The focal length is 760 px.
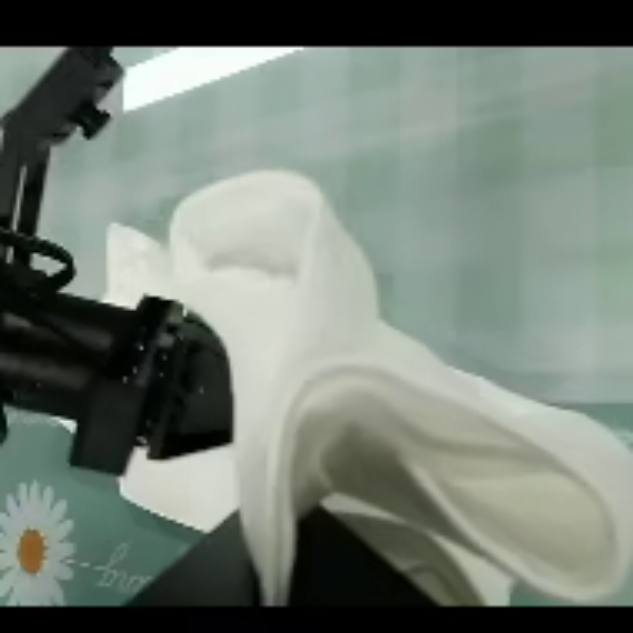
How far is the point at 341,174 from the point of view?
19.72 inches

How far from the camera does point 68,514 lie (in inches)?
23.82

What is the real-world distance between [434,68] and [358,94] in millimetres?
53

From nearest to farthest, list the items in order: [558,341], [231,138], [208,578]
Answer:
[208,578]
[558,341]
[231,138]

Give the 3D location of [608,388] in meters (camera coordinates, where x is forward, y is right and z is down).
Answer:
(0.391, 0.146, 0.036)

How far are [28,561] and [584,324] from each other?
488mm

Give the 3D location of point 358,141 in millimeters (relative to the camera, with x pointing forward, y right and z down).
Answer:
(497, 26, -111)

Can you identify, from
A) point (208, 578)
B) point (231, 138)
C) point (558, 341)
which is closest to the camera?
point (208, 578)

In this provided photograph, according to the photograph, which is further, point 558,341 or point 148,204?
point 148,204

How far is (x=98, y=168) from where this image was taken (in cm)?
64.7

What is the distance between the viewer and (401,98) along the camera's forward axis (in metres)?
0.48

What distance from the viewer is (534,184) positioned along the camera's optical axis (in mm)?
428

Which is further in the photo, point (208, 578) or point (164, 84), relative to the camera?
point (164, 84)

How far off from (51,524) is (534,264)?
1.438ft

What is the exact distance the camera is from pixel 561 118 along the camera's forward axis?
0.43m

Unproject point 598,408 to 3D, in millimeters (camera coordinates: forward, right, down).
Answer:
(392, 142, 47)

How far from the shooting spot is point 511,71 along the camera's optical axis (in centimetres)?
44.5

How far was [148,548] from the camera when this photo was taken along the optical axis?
21.59 inches

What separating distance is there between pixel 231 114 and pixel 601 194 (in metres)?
0.27

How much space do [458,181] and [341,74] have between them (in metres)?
0.12

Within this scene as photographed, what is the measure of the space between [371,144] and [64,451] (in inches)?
13.92

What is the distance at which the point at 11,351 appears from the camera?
1.209ft
